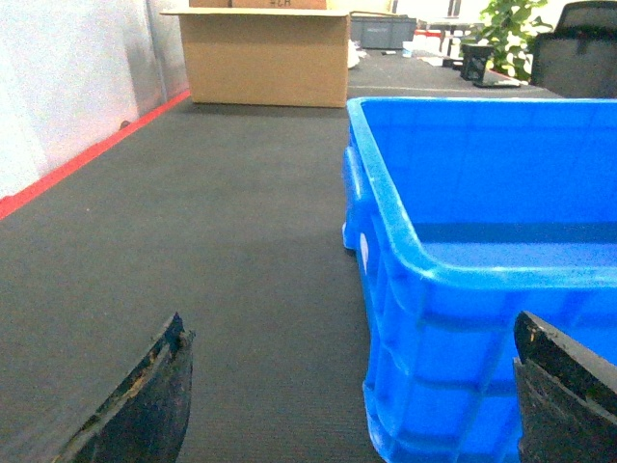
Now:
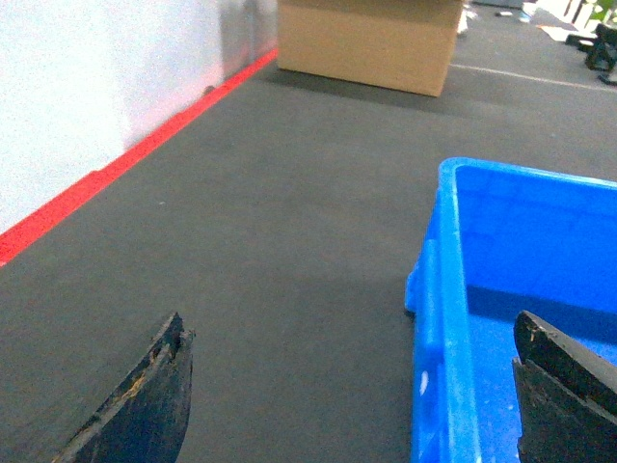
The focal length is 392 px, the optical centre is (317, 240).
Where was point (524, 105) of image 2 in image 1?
hidden
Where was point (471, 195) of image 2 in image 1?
[380, 127]
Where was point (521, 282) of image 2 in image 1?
[440, 208]
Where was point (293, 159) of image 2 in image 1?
[218, 163]
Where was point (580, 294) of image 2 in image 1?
[491, 210]
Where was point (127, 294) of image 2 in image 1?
[60, 283]
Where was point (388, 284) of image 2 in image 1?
[325, 236]
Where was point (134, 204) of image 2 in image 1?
[57, 215]
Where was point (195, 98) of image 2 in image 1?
[111, 131]
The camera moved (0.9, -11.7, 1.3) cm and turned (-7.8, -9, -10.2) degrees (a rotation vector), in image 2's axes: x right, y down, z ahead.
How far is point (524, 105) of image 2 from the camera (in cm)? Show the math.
In image 1: hidden, so can't triangulate
Depth ≈ 103.3 cm
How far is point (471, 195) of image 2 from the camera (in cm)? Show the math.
In image 1: (380, 127)
Lens distortion: small
Corrected for the turn = (380, 127) rotated by (7.8, 9, 10.2) degrees = (476, 80)
Shift in y = 80 − 195 = -115 px
Pixels from centre = 80 − 240 = -160 px
Depth = (focal length × move down − pixels from centre × move ahead) / shift = (392 × (-11.7) − (-160) × 1.3) / (-115) = (-4586.4 − (-208)) / (-115) = -4378.4 / (-115) = 38.1 cm
